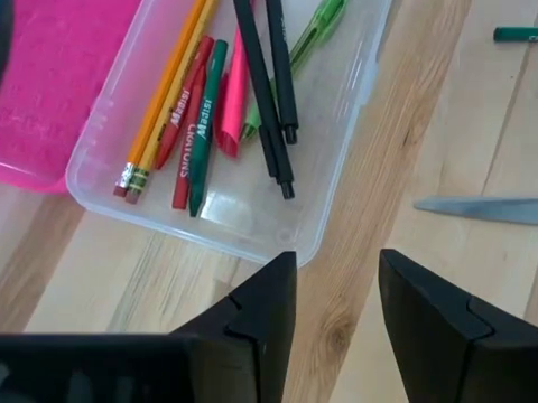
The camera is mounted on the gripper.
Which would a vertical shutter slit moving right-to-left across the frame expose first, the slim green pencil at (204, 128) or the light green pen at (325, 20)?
the light green pen
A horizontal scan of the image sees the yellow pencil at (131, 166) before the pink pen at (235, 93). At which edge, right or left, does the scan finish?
right
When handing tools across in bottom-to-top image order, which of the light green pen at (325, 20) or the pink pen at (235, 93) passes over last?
the light green pen
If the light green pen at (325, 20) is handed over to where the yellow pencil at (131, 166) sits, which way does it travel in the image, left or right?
left
